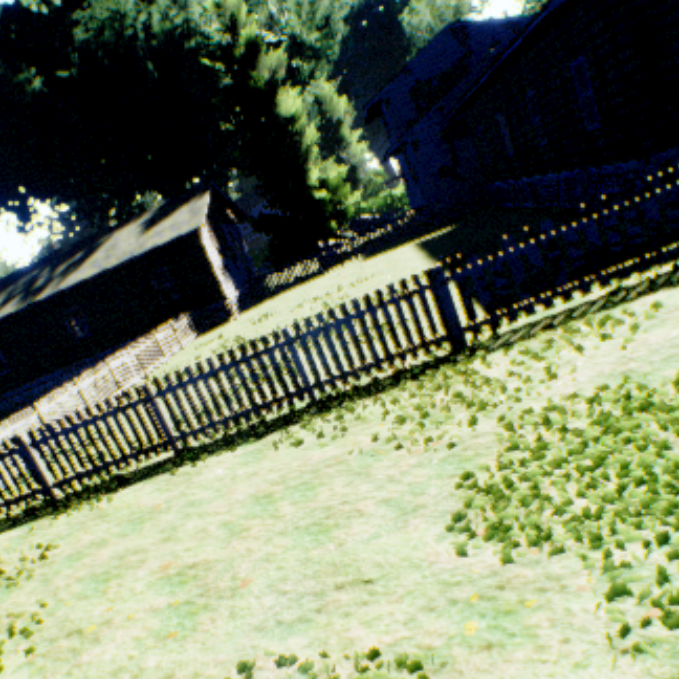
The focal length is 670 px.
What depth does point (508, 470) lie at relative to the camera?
19.2 ft

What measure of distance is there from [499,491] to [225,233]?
112ft

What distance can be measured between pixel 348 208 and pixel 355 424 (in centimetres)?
3287

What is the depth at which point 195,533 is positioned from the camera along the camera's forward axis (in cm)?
716

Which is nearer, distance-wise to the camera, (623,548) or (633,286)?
(623,548)

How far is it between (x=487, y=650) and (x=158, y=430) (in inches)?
333

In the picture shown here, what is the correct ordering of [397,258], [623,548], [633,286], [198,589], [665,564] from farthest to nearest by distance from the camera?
1. [397,258]
2. [633,286]
3. [198,589]
4. [623,548]
5. [665,564]

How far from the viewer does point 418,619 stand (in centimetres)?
416

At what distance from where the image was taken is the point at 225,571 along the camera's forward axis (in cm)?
592

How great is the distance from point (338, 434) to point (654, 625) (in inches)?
219

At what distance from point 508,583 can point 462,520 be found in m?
1.04

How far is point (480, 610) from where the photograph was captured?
4018 millimetres

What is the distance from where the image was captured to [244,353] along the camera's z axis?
1083 cm

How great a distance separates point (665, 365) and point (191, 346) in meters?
24.0

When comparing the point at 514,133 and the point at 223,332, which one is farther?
the point at 223,332

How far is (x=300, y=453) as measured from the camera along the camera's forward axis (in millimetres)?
8532

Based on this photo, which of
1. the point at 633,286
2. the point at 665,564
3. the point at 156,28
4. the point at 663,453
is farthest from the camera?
the point at 156,28

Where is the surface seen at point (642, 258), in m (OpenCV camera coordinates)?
(4.31, -1.04, 10.33)

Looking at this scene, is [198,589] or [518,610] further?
[198,589]

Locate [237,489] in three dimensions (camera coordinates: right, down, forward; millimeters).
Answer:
(-1276, 1893, 8096)

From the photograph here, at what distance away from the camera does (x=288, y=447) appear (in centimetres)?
902

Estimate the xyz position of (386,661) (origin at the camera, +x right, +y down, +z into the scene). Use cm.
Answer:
(29, 197, 384)

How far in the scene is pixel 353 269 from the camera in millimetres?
33443
